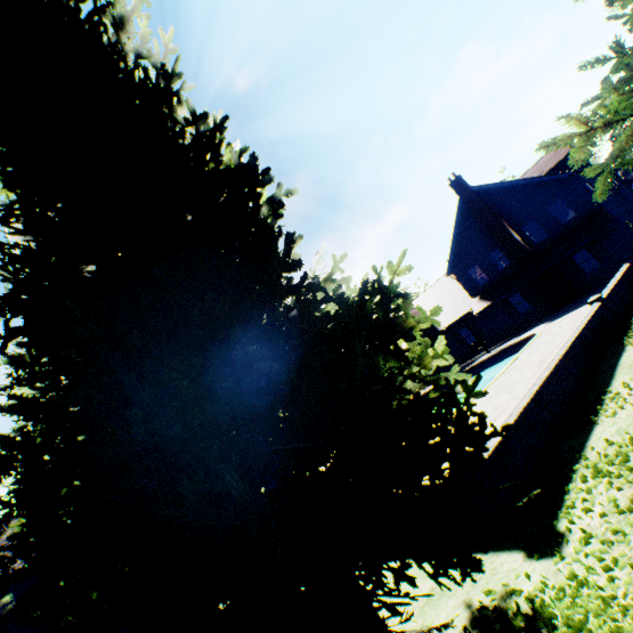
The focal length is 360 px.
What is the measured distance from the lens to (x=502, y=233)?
89.7 feet

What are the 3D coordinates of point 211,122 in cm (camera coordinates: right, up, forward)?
(-167, 305, 565)

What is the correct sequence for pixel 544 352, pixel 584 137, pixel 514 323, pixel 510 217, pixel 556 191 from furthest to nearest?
pixel 514 323, pixel 510 217, pixel 556 191, pixel 544 352, pixel 584 137

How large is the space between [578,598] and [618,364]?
727 centimetres

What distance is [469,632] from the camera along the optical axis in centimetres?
419

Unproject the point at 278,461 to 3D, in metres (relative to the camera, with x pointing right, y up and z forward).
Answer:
(-0.47, -1.72, 4.34)

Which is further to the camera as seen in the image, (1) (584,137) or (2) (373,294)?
(2) (373,294)

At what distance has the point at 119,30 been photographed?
5063 millimetres

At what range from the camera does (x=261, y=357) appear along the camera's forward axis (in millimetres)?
2750

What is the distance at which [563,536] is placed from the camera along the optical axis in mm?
4740

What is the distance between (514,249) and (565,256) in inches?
131

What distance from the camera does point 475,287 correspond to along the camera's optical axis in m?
30.4

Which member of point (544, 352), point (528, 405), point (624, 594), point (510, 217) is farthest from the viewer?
point (510, 217)

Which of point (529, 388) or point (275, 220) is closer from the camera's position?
point (275, 220)

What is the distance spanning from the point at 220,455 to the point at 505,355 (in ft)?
84.2

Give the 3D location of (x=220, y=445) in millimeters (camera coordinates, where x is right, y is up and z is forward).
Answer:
(-920, -1221, 3428)

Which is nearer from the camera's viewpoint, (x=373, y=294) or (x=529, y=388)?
(x=373, y=294)

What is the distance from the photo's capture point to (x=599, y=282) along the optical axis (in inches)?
975

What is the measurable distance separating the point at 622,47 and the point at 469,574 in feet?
11.8

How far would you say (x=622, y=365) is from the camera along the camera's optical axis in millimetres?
8919

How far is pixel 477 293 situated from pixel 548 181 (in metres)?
9.22

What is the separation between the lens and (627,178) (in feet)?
245

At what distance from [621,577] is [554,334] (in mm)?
16512
